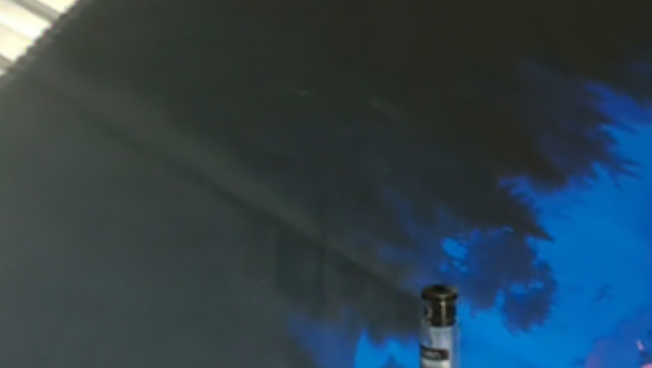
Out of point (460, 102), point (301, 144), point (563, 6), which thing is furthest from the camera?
point (563, 6)

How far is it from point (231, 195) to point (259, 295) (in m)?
0.06

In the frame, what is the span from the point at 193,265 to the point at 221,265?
0.044 feet

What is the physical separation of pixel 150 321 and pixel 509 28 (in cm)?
34.7

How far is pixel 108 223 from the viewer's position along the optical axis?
0.41 meters

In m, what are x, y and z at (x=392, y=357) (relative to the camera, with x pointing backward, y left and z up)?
(-0.420, -0.031, -0.081)

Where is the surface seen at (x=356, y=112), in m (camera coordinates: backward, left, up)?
(-0.519, -0.018, 0.041)

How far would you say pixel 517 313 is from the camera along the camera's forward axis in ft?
1.52

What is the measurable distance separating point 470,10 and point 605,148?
5.15 inches

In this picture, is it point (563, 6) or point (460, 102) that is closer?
point (460, 102)

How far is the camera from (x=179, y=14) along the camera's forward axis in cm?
52.3

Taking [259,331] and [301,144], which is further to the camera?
[301,144]

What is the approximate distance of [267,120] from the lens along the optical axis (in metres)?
0.49

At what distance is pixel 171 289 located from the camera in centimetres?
40.4

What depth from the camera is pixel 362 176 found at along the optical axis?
1.607 ft

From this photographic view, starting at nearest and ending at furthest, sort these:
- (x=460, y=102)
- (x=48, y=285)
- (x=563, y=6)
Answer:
(x=48, y=285) < (x=460, y=102) < (x=563, y=6)

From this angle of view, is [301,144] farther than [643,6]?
No

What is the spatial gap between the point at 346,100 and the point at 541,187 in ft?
0.41

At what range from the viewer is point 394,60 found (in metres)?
0.56

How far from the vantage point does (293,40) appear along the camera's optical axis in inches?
21.28

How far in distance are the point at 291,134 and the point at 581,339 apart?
0.19m

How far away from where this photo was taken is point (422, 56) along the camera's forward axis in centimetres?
57.0

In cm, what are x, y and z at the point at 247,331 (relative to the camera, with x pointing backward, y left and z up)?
(-40.3, 3.6, -6.7)
